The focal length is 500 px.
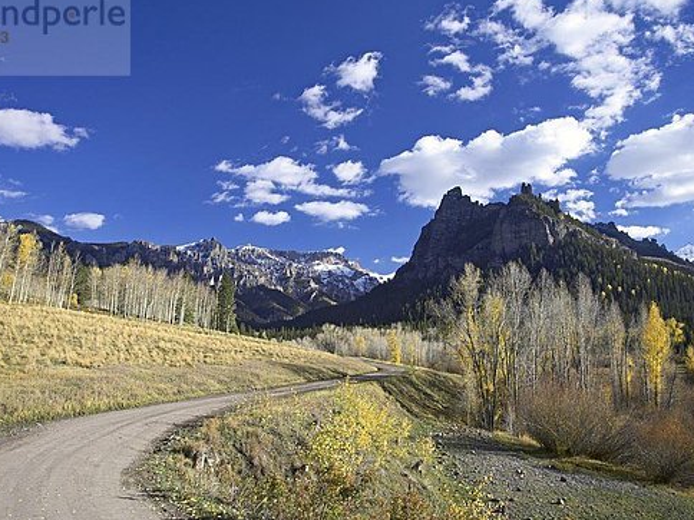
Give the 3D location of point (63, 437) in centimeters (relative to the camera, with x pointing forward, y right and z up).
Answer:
(1881, -1072, -674)

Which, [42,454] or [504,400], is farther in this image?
[504,400]

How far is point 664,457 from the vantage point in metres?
31.1

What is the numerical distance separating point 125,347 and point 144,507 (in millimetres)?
38946

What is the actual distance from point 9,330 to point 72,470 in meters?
35.6

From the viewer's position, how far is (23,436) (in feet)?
61.8

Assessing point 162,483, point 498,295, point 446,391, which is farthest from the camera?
point 446,391

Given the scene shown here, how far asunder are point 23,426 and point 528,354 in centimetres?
4274

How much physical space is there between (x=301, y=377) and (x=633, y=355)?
179 feet

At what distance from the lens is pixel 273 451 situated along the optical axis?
21237mm

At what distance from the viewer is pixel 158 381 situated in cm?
3468

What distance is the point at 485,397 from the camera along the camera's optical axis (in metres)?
43.9

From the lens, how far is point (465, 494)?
24502 mm

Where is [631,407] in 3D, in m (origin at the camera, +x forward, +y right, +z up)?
(59.52, 33.90, -17.62)

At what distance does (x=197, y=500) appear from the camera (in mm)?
13429

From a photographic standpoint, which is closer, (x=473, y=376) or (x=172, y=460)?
(x=172, y=460)

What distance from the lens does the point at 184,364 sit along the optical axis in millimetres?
45745

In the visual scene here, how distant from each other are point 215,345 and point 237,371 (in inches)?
696

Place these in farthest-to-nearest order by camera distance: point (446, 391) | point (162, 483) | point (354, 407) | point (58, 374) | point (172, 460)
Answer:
1. point (446, 391)
2. point (58, 374)
3. point (354, 407)
4. point (172, 460)
5. point (162, 483)

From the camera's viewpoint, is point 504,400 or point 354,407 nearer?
point 354,407

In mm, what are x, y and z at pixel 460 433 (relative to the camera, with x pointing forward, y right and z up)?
(38785, 8863, -13506)

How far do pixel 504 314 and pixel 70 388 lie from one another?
3282cm

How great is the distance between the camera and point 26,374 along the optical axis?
30.2 metres
